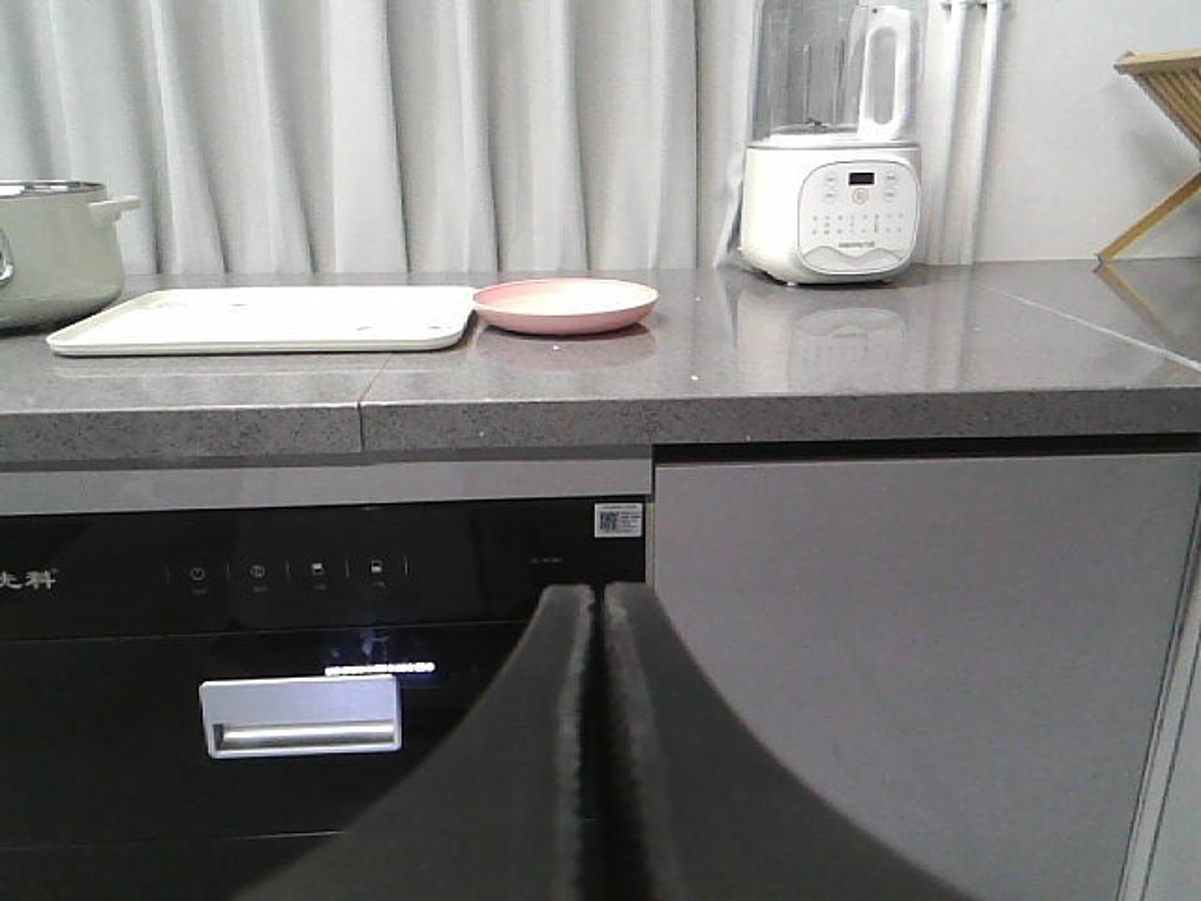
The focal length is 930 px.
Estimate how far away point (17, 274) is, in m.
0.903
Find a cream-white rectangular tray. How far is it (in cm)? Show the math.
Location: (239, 318)
Edges: (73, 323), (469, 316)
Size in the image = √((469 - 73)² + (323 - 316)²) = 396 px
Actual size ≈ 40.6 cm
Depth = focal length × actual size / size in the image = 930 × 40.6 / 396 = 95.3 cm
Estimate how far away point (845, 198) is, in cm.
110.9
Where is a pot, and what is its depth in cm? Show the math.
Location: (60, 254)
Edges: (70, 181), (70, 318)
Size in the image = 318 - 181 = 137 px
Actual size ≈ 14.0 cm
Depth = focal length × actual size / size in the image = 930 × 14.0 / 137 = 95.0 cm
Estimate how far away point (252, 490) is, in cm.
74.0
